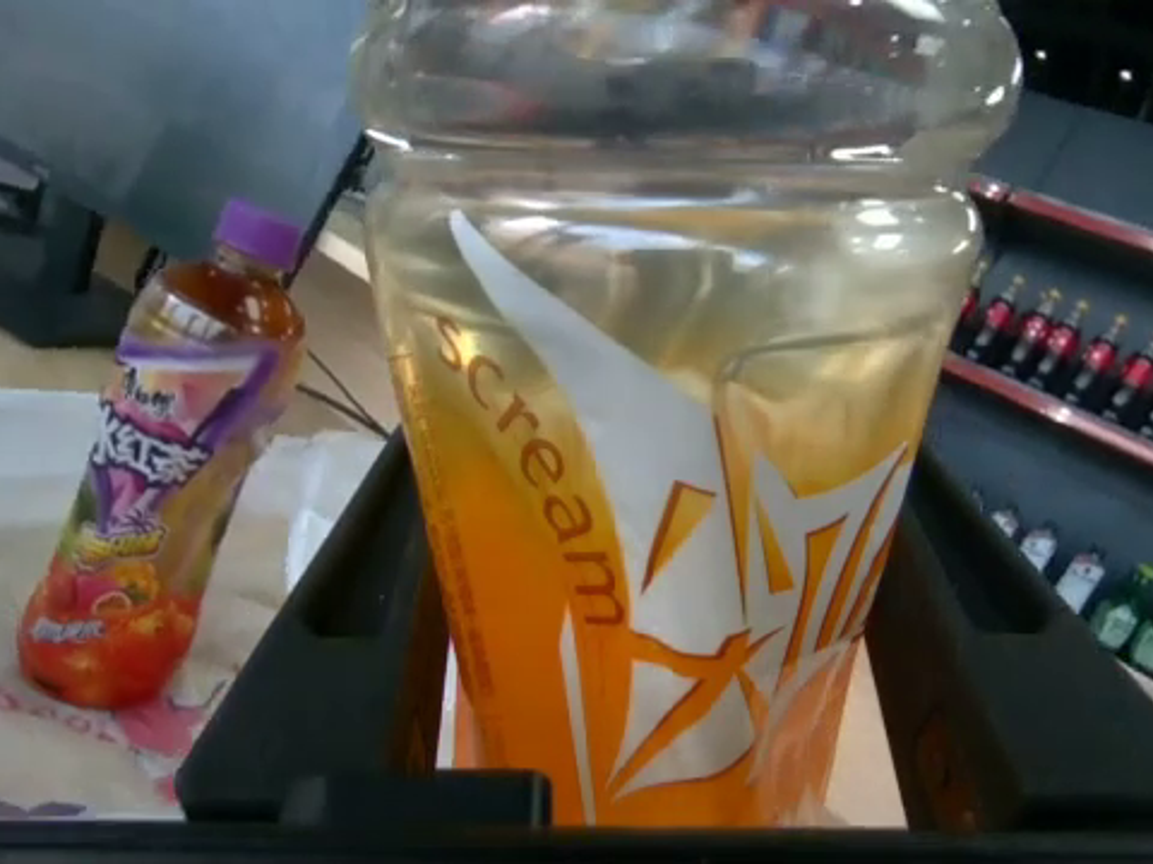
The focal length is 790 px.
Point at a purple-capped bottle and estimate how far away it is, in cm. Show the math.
Pixel: (152, 529)
Endpoints: (70, 704), (266, 213)
Apparent size = sqrt((266 - 70)**2 + (704 - 213)**2) = 529 px
Actual size ~ 22.1 cm
Distance = focal length * actual size / apparent size = 790 * 22.1 / 529 = 33.0 cm
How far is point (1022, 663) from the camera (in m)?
0.07
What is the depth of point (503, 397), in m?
0.07
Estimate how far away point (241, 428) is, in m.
0.31
